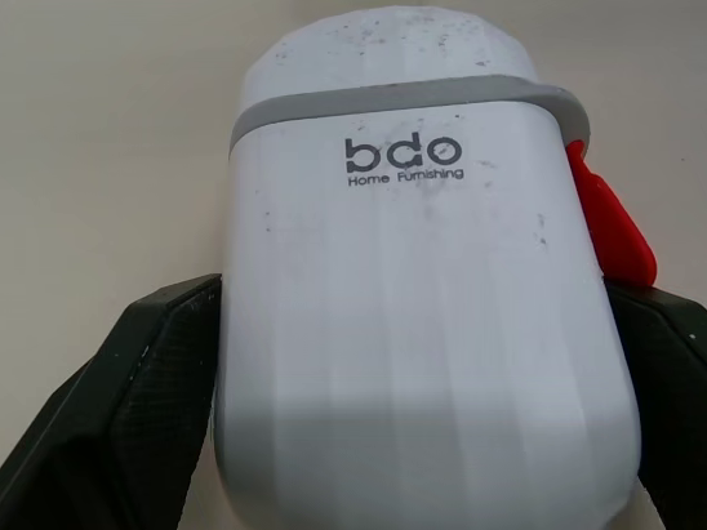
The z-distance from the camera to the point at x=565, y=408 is 0.065 m.
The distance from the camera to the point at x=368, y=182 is 0.083 m.
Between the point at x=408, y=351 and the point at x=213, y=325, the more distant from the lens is the point at x=213, y=325.
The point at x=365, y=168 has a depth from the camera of 0.085 m.
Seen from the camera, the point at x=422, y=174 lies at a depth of 0.083 m.
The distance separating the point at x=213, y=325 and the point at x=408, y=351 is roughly 0.038 m.
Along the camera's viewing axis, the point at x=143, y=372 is 0.066 m out.
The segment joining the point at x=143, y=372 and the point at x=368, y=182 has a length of 0.044 m.
